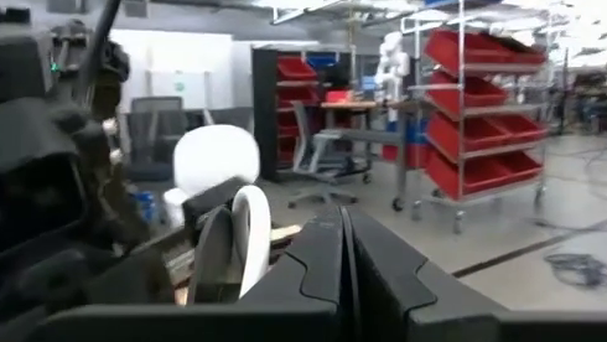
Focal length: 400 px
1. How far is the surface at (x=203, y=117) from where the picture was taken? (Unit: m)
About 4.805 meters.
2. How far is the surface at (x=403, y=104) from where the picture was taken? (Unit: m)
About 3.408 meters.
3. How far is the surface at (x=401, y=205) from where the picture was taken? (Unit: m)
About 3.619 meters.
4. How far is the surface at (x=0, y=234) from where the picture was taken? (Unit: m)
About 0.148 meters.
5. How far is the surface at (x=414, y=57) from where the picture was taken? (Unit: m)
About 3.329 meters.
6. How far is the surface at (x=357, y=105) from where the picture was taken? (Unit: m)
About 3.930 meters.
